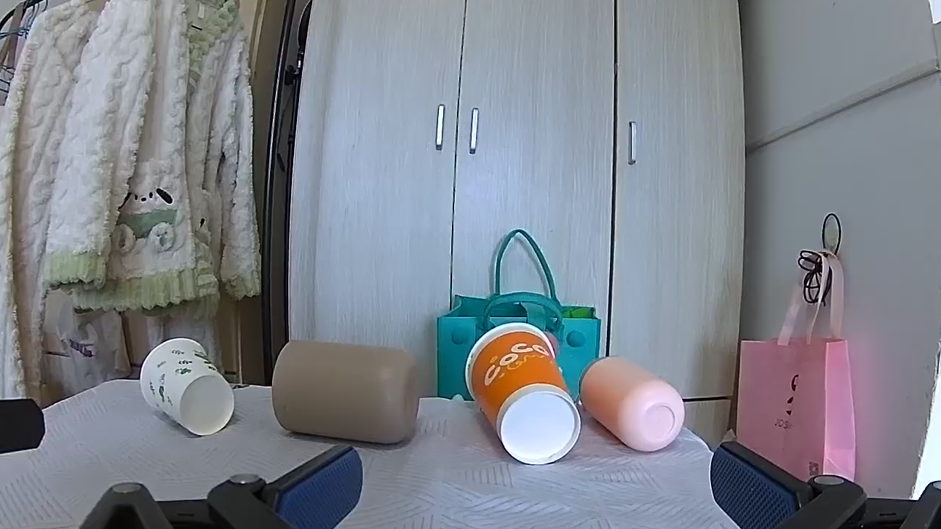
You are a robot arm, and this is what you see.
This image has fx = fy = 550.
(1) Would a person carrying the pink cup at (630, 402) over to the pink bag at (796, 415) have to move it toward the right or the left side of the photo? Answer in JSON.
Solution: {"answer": "right"}
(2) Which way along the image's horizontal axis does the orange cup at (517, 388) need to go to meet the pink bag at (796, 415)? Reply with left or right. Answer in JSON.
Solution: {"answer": "right"}
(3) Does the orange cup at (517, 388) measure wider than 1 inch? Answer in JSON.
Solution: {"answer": true}
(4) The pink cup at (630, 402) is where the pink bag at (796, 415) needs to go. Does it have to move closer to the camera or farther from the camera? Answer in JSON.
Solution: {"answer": "closer"}
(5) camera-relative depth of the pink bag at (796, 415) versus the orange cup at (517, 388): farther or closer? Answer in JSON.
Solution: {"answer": "farther"}
